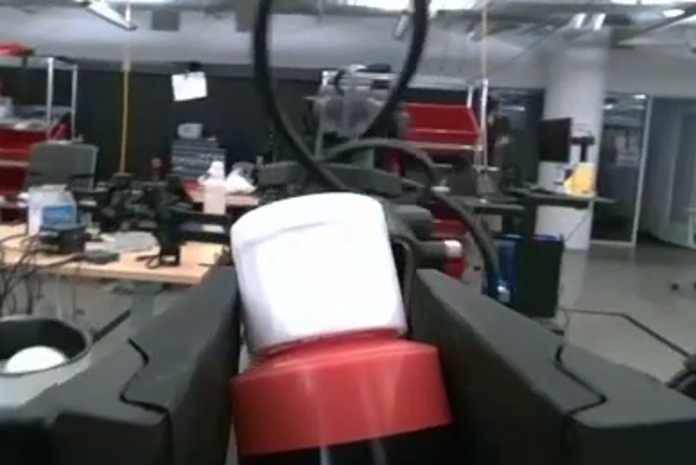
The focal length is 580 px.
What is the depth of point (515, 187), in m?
3.837
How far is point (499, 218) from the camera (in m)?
3.904
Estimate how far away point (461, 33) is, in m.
4.923
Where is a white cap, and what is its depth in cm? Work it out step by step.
Pixel: (314, 263)
Endpoints: (239, 282), (391, 257)
Apparent size = sqrt((391 - 239)^2 + (282 - 257)^2) = 154 px
Real size ≈ 2.4 cm
Depth = focal length * real size / apparent size = 580 * 2.4 / 154 = 9.0 cm
